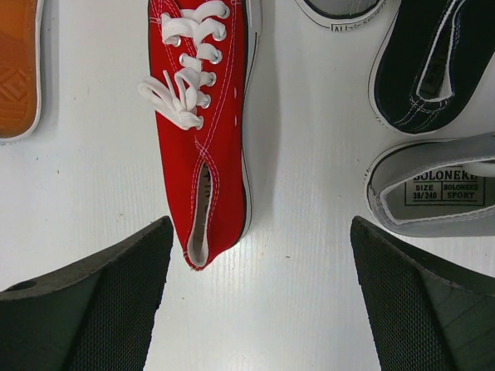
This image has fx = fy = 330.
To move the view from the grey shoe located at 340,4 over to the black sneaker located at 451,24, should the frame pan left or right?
Right.
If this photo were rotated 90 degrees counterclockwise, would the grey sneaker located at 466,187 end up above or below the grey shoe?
Above.
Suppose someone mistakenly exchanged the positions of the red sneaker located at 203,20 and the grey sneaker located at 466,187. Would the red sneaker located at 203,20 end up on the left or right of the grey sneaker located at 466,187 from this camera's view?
Right.
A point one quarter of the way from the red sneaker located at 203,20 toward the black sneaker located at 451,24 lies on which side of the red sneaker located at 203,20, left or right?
Right.
